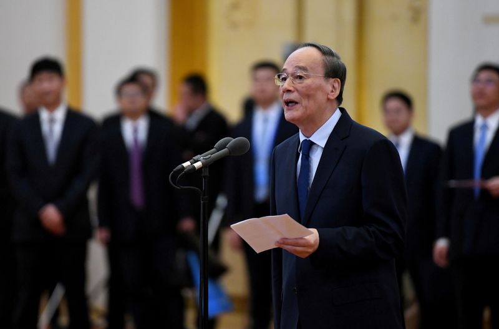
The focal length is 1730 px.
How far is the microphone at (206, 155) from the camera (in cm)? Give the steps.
Edges: (176, 172), (232, 138)
True span across the view ≈ 24.8 cm
Apparent span = sqrt((232 - 176)^2 + (172 - 138)^2) = 66 px
Distance = focal length * true span / apparent span = 1730 * 24.8 / 66 = 650.1 cm
